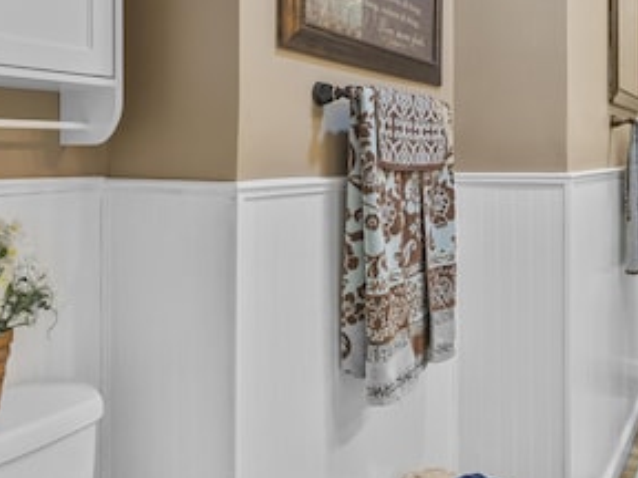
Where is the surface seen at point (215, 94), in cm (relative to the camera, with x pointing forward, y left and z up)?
(118, 19, 27)

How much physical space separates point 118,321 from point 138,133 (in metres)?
0.38

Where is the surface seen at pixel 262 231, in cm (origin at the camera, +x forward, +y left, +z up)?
(123, 10, 2)

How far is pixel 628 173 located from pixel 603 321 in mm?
690

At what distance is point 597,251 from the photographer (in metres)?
2.12

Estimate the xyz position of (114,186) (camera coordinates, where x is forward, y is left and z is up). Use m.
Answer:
(1.33, 0.40, 0.11)

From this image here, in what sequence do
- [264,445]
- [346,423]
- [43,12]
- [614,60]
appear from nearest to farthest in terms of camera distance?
[43,12]
[264,445]
[346,423]
[614,60]

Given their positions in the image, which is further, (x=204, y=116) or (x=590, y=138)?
(x=590, y=138)

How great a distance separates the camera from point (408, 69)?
5.46ft

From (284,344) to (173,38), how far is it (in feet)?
2.08

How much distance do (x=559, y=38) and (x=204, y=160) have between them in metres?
1.13

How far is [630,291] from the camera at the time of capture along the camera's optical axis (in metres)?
2.67

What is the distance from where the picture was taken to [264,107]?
4.00ft

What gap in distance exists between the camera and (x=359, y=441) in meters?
1.56

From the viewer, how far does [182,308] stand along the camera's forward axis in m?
1.25

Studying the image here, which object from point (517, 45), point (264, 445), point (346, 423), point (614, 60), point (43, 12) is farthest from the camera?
point (614, 60)

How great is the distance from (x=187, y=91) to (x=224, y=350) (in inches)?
19.2

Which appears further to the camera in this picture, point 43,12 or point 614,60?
point 614,60

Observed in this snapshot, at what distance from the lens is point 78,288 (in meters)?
1.31

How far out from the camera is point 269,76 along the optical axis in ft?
4.01

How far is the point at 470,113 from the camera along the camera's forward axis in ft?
6.32

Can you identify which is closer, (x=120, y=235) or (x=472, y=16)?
(x=120, y=235)

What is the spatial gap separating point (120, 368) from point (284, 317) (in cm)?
34
